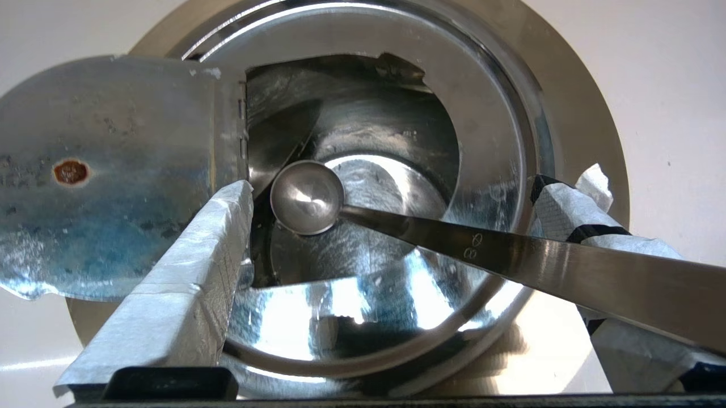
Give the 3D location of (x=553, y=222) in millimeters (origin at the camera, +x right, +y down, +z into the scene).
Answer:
(54, 5, 104)

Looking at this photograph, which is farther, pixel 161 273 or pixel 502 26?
pixel 502 26

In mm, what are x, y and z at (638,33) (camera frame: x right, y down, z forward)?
(147, -93, 195)

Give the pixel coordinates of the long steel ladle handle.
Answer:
[539, 260]

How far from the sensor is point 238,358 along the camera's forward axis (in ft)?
0.535

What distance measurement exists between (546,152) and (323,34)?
0.140 meters

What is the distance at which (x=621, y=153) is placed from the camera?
17.6 centimetres

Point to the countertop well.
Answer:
[590,142]

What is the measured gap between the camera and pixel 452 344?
0.159 metres

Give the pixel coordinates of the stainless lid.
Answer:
[107,170]

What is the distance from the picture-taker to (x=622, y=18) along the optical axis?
0.651ft

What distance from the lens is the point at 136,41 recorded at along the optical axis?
238mm

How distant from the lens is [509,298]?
16.1cm

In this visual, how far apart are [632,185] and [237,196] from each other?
0.177 metres

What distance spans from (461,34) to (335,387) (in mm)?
194

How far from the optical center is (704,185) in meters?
0.169

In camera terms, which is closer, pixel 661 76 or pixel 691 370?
pixel 691 370

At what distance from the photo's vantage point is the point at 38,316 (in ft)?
0.609

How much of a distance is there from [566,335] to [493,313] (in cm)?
3.2

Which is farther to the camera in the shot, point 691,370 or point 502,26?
point 502,26
